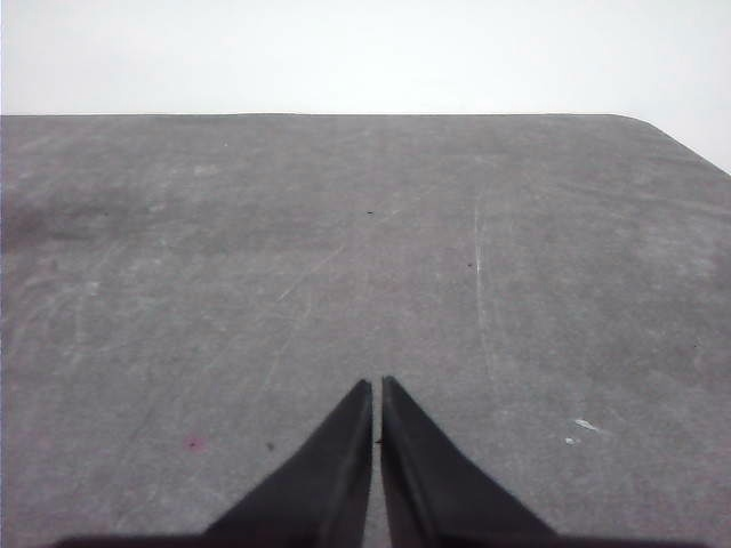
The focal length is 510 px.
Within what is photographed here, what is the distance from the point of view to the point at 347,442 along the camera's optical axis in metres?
0.092

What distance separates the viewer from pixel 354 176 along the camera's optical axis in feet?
1.705

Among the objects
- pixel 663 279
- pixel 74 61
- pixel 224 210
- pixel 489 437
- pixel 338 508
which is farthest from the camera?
pixel 74 61

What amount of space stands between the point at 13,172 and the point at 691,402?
0.599 metres

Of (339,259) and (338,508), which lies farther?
(339,259)

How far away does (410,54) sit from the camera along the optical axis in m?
0.655

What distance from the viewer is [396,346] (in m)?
0.308

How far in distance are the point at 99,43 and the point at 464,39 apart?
44.7 cm

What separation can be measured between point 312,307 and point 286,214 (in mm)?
138

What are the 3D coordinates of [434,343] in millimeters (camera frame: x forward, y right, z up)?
(311, 36, -42)

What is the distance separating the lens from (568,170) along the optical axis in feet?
1.764

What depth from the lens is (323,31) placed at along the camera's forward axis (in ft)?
2.088

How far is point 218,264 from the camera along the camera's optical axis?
1.246 feet

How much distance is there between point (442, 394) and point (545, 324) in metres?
0.093

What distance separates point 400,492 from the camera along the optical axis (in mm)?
88

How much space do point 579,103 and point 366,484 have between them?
0.709m

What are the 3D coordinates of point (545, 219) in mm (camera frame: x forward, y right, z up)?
(445, 146, 46)

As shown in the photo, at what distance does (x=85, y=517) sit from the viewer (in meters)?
0.216

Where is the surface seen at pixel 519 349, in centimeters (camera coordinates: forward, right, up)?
(30.7, 8.5, -4.6)

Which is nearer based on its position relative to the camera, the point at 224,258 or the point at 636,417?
the point at 636,417

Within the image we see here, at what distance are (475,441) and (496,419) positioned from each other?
0.062ft

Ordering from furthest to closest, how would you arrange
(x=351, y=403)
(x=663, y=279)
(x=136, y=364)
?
(x=663, y=279), (x=136, y=364), (x=351, y=403)

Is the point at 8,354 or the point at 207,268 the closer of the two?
the point at 8,354
